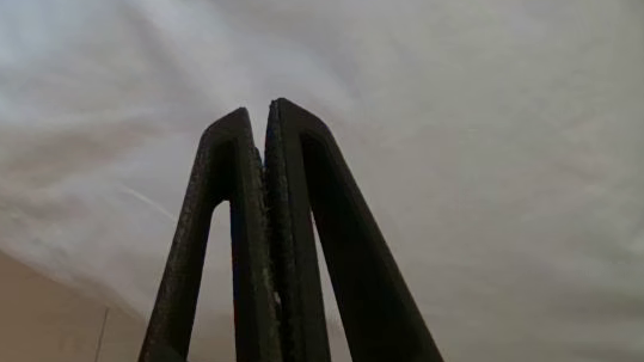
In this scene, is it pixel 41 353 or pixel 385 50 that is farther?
pixel 41 353

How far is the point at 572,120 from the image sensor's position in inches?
10.39

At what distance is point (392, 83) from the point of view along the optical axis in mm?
269

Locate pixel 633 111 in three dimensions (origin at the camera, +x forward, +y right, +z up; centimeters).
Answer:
(26.1, 9.5, 2.2)

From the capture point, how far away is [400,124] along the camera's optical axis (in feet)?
0.894

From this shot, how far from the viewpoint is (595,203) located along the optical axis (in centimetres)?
27.7

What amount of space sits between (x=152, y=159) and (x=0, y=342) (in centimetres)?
63.0

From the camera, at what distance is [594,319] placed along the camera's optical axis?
30.4 cm

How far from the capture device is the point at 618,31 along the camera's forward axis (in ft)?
0.818

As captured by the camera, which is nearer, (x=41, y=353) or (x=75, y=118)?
(x=75, y=118)

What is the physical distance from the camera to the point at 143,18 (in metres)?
0.298

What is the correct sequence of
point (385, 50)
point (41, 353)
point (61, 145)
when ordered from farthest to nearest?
point (41, 353) > point (61, 145) > point (385, 50)

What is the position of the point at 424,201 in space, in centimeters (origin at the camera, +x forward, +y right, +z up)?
(28.2, 3.4, -0.7)

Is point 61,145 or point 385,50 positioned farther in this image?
point 61,145

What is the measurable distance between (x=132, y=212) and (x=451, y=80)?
0.487 ft

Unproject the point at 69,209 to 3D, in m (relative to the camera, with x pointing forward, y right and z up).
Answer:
(0.348, -0.116, -0.013)

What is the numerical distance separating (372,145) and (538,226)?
0.062 meters

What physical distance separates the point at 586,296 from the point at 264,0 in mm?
156

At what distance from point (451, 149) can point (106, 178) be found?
148 millimetres

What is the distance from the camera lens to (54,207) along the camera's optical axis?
1.149 ft

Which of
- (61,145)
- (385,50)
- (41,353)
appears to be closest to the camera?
(385,50)

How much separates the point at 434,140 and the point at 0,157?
19.7 centimetres

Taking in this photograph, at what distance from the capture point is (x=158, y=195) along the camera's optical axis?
32.3cm
